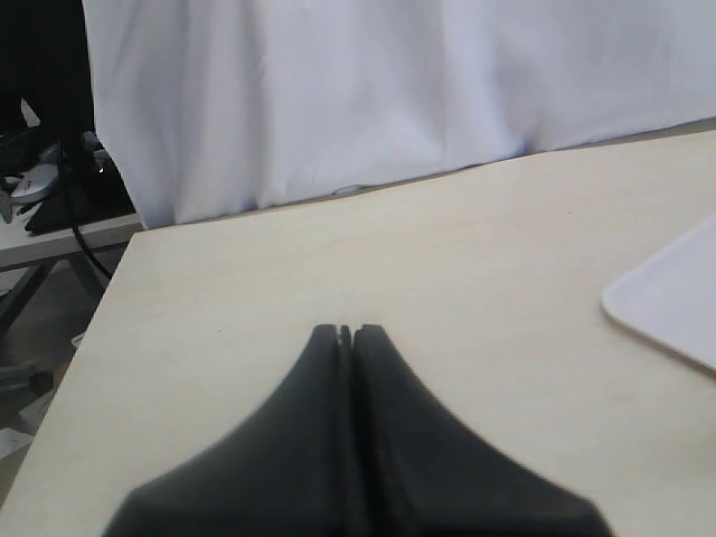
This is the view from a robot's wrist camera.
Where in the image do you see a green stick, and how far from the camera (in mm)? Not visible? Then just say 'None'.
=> None
1100 millimetres — is the point at [347, 212] closer than that to the camera?
=> Yes.
Estimate how far from the lens the white curtain located at [392, 91] is. Use mm. Not visible? Then just say 'None'.
=> 637 millimetres.
